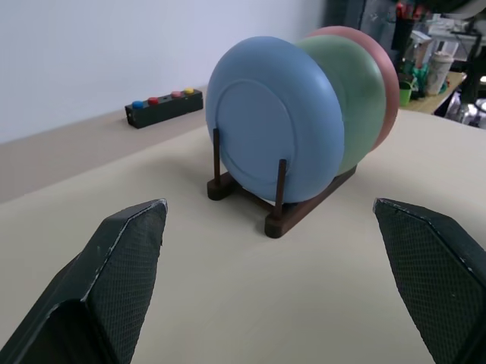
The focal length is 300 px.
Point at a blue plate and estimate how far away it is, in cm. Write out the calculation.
Position in the image: (272, 104)
Edge pixels: (239, 43), (311, 197)
Span in the image = √((311 − 239)² + (197 − 43)²) = 170 px
Real span ≈ 17.3 cm
Depth = focal length × real span ÷ span in the image = 300 × 17.3 ÷ 170 = 30.5 cm
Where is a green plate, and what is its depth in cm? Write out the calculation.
Position in the image: (353, 73)
Edge pixels: (330, 36), (368, 151)
Span in the image = √((368 − 330)² + (151 − 36)²) = 121 px
Real span ≈ 14.5 cm
Depth = focal length × real span ÷ span in the image = 300 × 14.5 ÷ 121 = 36.0 cm
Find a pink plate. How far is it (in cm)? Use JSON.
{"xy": [365, 41], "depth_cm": 35.7}
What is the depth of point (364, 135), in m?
0.353
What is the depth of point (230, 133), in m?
0.342
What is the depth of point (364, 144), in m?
0.359
